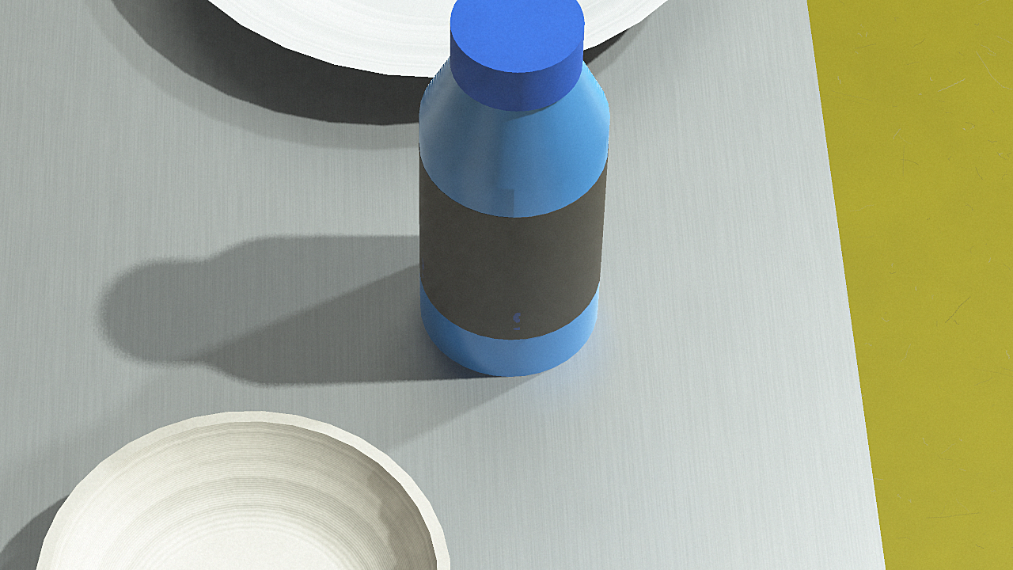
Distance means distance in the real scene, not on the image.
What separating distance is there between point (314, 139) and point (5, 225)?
0.082m

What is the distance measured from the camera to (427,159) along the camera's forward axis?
765 millimetres

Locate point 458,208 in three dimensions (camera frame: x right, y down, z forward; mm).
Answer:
(-11, -18, 765)

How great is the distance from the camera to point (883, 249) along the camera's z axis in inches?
57.20

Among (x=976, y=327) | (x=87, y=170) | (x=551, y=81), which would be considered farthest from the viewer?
(x=976, y=327)

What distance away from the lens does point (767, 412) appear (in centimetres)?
80.4

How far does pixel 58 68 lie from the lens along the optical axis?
2.849 feet

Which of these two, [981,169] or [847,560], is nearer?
[847,560]

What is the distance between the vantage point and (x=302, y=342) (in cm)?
81.5

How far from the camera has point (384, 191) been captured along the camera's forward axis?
84.5 centimetres

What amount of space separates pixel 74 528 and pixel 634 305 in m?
0.154

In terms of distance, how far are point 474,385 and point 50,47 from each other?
0.155m

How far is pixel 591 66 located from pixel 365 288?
94 mm

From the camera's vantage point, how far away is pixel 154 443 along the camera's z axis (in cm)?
77.1

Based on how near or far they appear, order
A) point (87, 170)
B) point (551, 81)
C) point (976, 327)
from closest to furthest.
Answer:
point (551, 81) < point (87, 170) < point (976, 327)

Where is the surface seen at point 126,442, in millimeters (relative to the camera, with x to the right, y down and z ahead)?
(-91, 37, 796)

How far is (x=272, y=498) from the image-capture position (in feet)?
2.552

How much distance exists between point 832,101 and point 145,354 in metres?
0.739

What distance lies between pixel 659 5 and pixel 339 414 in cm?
14.2

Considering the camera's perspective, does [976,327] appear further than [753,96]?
Yes

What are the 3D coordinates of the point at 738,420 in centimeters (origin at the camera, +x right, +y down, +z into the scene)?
(5.6, 3.3, 80.3)

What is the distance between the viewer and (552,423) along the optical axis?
31.54 inches
